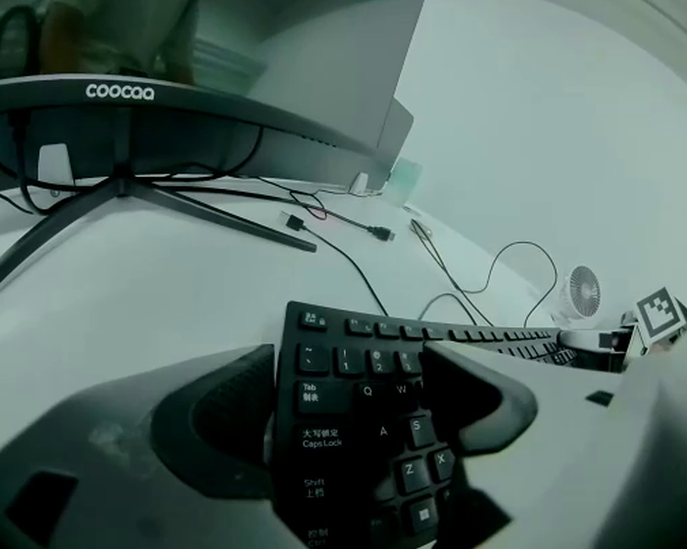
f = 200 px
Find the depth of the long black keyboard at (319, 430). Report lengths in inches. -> 3.0
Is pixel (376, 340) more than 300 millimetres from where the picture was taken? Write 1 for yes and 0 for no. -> 0
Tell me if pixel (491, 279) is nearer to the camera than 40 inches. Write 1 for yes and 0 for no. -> 1
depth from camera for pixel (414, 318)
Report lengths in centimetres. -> 19.4
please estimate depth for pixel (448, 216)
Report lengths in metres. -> 0.640
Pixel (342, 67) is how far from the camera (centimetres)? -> 15.1
